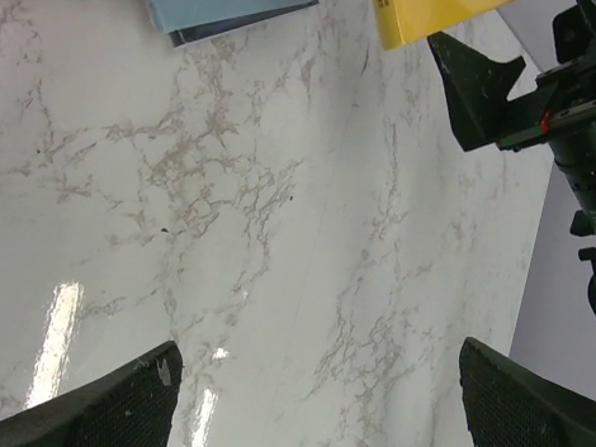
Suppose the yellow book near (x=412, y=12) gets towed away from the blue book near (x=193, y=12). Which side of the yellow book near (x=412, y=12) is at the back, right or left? Left.
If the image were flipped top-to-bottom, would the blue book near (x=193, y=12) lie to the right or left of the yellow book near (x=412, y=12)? Left.
